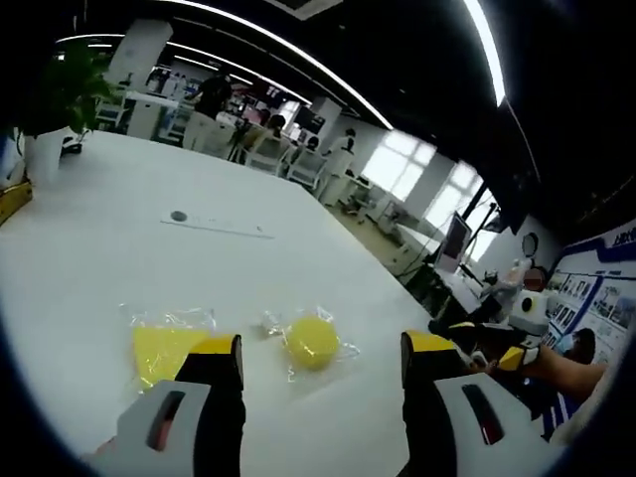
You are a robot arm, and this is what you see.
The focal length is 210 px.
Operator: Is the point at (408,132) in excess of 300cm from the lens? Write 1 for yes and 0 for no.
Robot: 1
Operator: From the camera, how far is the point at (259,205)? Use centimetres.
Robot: Roughly 66.0cm from the viewpoint.
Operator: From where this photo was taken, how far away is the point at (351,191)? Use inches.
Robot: It's about 192.1in away.
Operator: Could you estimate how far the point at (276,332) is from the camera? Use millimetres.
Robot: Approximately 293mm.
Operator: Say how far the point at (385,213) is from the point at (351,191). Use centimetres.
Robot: Straight line: 97.5cm.
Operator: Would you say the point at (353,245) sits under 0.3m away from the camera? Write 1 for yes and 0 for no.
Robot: 0
